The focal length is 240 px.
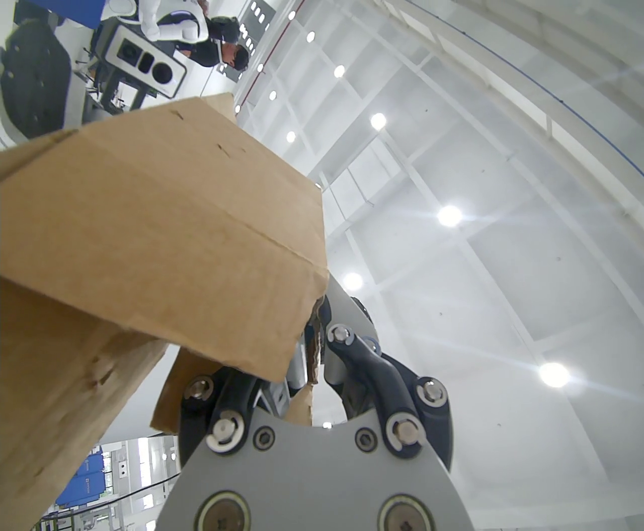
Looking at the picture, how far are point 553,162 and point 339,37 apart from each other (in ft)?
18.24

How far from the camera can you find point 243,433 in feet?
0.20

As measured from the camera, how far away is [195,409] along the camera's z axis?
0.07 meters

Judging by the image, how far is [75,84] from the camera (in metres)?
0.12

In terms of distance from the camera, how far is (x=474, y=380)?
343.7cm

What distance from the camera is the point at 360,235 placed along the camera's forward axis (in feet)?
16.50

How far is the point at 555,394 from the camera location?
2801 millimetres

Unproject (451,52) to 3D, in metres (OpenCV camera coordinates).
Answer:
(2.285, -3.623, 3.692)

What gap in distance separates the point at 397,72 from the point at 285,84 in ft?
12.06

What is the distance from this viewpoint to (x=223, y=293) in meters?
0.07

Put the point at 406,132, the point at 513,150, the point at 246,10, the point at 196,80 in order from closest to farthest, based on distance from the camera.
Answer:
the point at 513,150, the point at 406,132, the point at 246,10, the point at 196,80

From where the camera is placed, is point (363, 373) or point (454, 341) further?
point (454, 341)

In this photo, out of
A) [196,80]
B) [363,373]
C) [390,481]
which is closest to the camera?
[390,481]

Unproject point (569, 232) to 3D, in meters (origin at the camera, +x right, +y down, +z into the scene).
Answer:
(3.333, -0.514, 2.906)

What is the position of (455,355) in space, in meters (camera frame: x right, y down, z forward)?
(2.187, 1.293, 3.625)

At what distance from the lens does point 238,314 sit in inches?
2.67

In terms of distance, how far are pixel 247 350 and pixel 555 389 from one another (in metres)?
4.39

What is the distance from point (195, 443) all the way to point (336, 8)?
8616 mm

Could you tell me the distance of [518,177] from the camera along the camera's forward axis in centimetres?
330.6

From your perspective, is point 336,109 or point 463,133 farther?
point 336,109

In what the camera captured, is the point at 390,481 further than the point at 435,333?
No

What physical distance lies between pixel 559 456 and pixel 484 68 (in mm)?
5375

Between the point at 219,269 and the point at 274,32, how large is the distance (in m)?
9.50
